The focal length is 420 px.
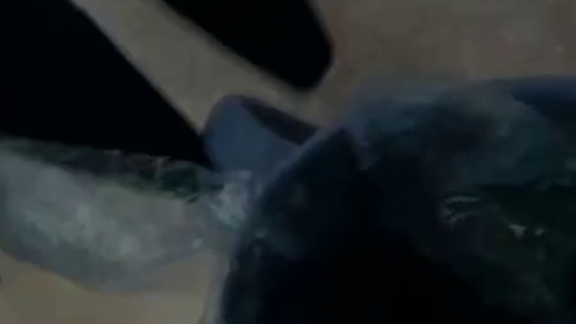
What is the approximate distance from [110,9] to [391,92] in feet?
0.44

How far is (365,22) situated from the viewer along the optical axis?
0.15 meters

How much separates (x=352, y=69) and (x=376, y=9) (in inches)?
0.88

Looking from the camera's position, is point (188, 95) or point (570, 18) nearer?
point (570, 18)

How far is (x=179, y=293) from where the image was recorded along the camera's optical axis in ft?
0.65

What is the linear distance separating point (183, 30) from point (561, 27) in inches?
5.61

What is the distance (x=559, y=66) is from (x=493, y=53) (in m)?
0.02

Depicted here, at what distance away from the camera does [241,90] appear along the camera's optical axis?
175 millimetres

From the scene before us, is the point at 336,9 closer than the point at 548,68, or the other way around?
the point at 548,68

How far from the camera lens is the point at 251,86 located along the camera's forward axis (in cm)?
17.3

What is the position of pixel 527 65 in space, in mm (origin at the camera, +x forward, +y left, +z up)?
(130, -77, 31)

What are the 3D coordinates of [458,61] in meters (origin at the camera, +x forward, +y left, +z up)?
(0.139, -0.058, 0.034)

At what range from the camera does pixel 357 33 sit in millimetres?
153

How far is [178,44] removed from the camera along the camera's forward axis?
18.5cm

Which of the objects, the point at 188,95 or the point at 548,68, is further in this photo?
the point at 188,95

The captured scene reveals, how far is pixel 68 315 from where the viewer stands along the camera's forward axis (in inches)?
9.00

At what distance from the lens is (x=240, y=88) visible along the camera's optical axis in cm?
17.5

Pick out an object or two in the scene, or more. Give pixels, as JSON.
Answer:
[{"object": "mug", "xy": [470, 240]}]
